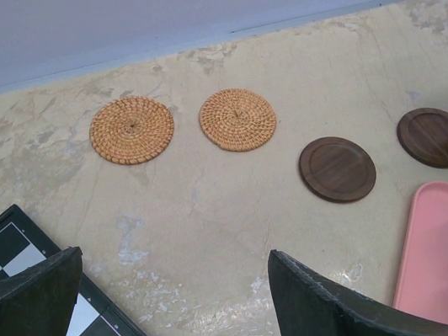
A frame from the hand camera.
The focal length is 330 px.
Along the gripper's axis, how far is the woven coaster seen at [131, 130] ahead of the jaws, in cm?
27.0
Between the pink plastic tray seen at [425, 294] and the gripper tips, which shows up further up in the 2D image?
The gripper tips.
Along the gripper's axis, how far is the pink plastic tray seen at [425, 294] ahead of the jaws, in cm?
6.8
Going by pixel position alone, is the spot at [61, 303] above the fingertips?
No.
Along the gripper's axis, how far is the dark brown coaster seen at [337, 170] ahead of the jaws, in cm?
20.5
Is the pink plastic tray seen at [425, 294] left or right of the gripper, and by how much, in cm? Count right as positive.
24.3
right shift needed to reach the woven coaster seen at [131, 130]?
No.
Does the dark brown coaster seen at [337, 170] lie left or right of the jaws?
right
